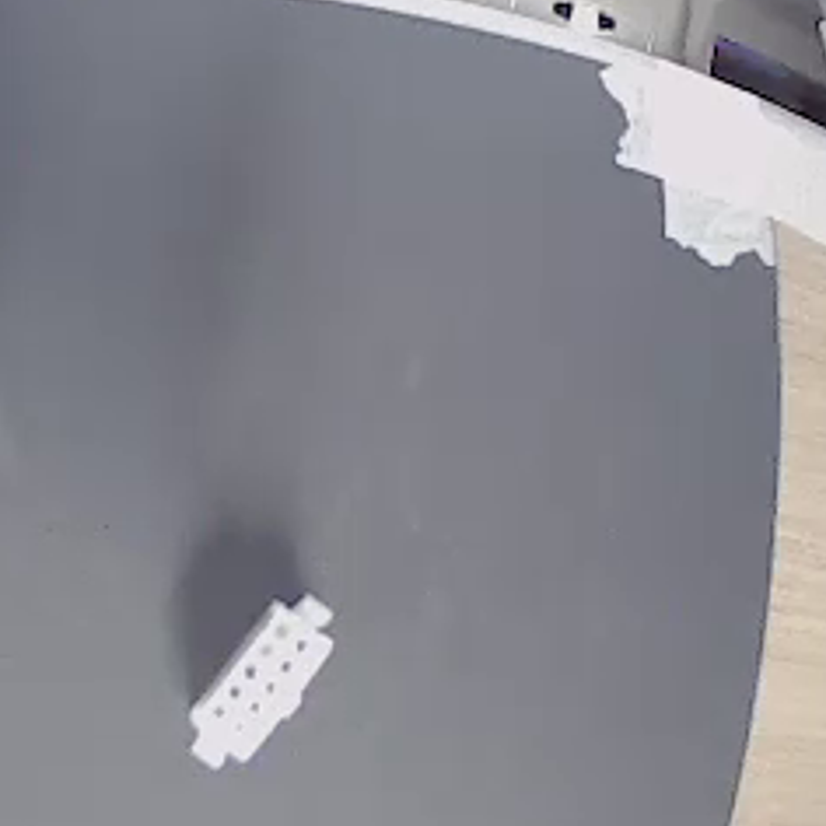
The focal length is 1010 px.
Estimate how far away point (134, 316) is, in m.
0.179
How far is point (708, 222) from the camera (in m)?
0.188
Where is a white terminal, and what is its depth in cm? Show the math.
Position in the image: (281, 656)
Opposite edges: (203, 762), (323, 603)
Span in pixels = √((323 − 203)² + (762 − 603)²) = 199 px
True span ≈ 3.2 cm
Depth = focal length × true span ÷ span in pixels = 1010 × 3.2 ÷ 199 = 16.2 cm
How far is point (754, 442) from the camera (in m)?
0.181
